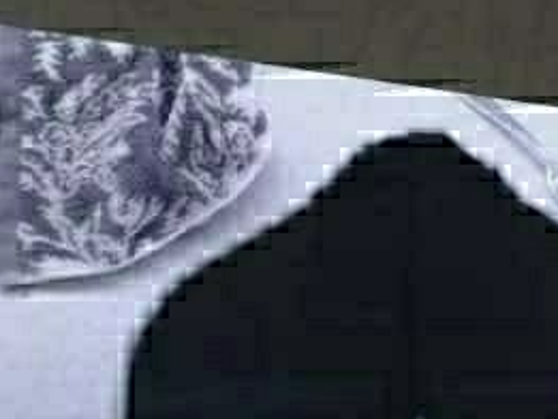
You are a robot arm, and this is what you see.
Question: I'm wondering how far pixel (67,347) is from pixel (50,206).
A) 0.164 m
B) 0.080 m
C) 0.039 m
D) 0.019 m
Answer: B)

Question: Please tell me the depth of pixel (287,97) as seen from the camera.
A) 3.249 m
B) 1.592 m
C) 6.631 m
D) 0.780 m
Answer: D)

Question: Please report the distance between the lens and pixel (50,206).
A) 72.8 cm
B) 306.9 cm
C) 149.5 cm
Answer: A)

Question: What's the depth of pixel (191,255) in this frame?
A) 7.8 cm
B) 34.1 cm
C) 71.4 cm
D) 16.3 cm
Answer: C)

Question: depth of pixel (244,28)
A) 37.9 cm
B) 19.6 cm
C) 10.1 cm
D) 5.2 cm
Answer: A)

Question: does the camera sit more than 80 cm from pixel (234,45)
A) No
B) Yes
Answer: A)

